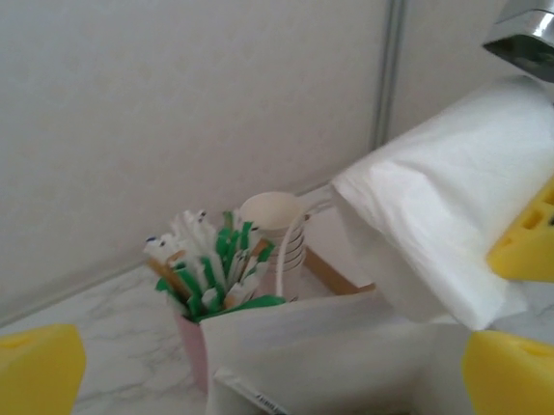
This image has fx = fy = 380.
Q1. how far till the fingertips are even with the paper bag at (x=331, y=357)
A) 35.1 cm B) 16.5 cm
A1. B

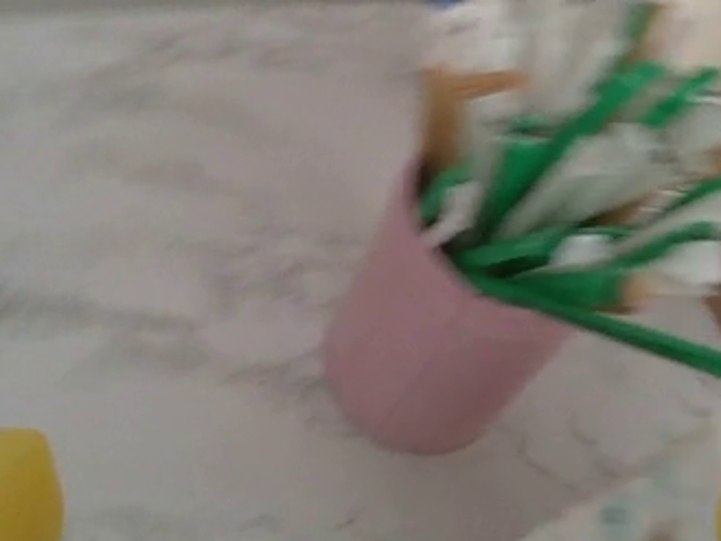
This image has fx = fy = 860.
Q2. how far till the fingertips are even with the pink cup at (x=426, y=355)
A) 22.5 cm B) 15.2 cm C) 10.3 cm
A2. A

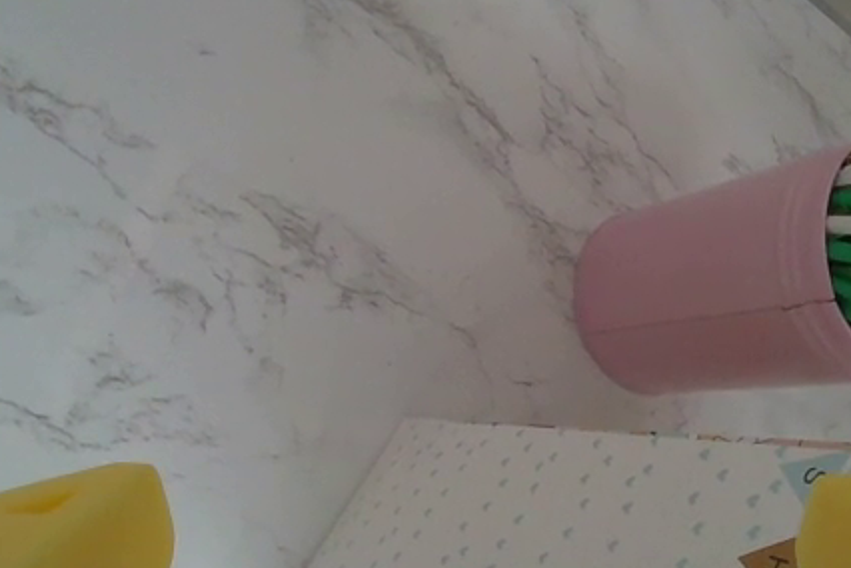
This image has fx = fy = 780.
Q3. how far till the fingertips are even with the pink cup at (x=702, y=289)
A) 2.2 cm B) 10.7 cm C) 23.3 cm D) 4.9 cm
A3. C

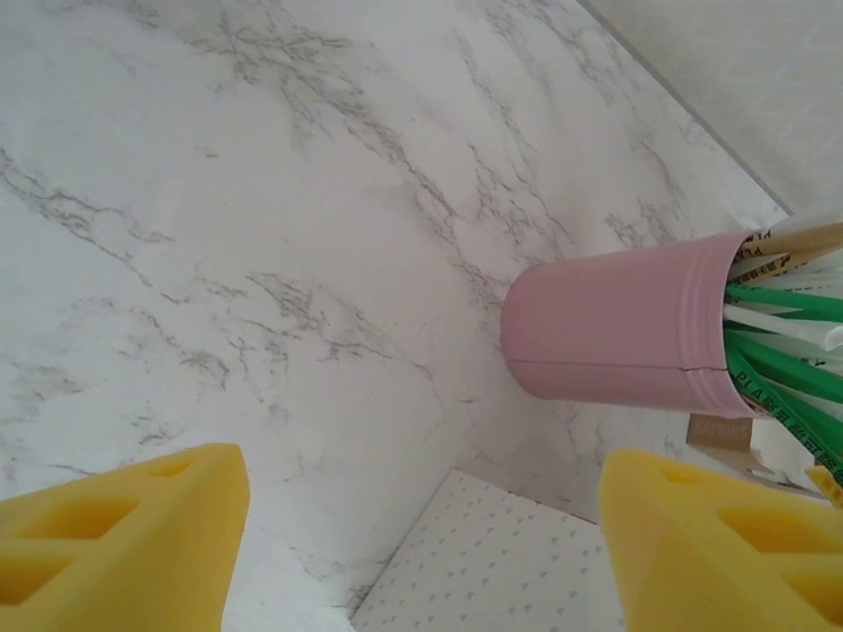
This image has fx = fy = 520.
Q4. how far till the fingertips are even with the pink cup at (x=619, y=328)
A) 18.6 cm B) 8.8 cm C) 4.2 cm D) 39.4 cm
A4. A

